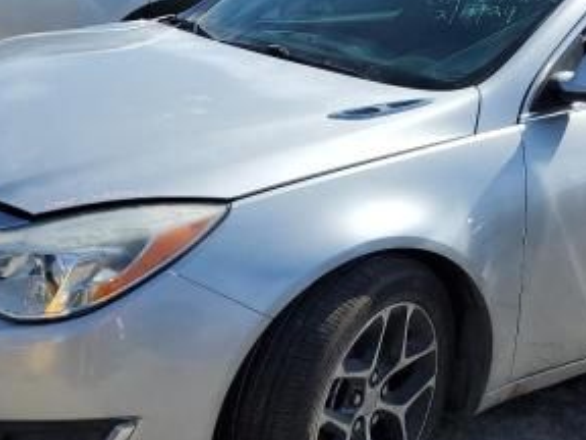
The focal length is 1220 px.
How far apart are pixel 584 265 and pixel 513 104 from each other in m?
0.50

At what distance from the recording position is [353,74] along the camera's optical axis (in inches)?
133

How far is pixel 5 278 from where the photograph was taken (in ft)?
8.44

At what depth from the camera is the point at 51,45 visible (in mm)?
3784

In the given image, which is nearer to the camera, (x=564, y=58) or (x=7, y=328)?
(x=7, y=328)

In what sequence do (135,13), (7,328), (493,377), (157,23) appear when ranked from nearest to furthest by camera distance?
(7,328)
(493,377)
(157,23)
(135,13)

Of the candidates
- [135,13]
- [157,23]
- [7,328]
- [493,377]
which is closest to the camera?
[7,328]

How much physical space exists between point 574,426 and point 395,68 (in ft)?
4.28

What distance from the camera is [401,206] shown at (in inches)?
114

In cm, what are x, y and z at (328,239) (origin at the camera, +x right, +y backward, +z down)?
(8, -273, 4)

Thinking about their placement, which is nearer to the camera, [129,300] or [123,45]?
[129,300]

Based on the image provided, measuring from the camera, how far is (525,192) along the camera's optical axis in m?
3.16

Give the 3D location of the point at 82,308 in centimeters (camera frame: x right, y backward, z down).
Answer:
(-43, -254, 18)

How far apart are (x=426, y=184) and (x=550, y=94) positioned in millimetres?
560

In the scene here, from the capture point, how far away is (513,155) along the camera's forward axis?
125 inches

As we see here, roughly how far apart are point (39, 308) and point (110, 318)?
5.9 inches

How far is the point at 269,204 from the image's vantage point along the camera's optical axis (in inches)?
107

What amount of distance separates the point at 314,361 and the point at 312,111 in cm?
68

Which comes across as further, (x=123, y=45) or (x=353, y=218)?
(x=123, y=45)

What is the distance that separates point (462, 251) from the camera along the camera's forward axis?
3010 mm

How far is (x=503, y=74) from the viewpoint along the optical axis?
10.7 feet

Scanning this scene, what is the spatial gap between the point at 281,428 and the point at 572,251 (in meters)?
1.05

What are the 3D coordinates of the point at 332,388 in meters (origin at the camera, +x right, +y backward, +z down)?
(0.09, -2.87, 0.40)
